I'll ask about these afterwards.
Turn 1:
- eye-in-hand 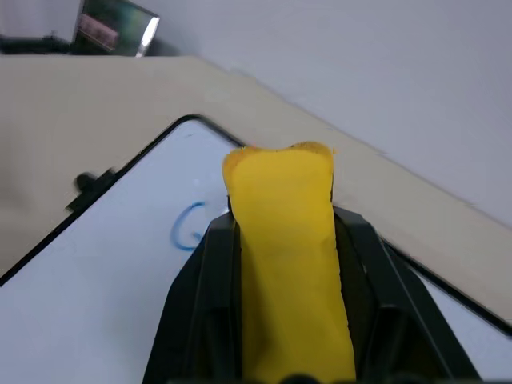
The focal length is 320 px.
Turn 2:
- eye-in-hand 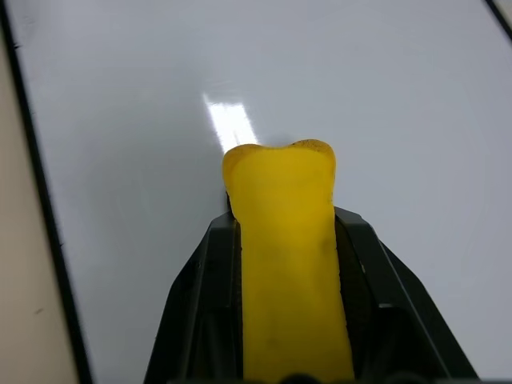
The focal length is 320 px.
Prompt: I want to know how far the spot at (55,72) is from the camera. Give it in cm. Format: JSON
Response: {"answer_cm": 11.9}

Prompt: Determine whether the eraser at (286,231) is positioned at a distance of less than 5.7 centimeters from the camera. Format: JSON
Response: {"answer": false}

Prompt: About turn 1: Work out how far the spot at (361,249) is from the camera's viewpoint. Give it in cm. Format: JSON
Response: {"answer_cm": 7.5}

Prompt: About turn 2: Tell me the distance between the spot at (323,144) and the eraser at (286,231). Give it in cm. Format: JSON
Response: {"answer_cm": 3.0}

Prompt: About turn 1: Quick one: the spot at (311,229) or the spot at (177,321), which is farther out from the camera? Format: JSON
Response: {"answer": "spot at (311,229)"}

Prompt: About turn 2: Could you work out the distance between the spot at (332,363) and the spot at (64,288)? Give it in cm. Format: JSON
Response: {"answer_cm": 8.9}

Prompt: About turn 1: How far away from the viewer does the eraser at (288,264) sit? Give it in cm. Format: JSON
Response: {"answer_cm": 8.1}

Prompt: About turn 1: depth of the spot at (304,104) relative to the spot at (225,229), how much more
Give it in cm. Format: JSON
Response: {"answer_cm": 42.5}

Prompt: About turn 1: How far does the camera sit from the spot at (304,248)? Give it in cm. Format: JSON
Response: {"answer_cm": 8.2}

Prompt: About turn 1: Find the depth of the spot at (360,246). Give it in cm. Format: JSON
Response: {"answer_cm": 7.6}

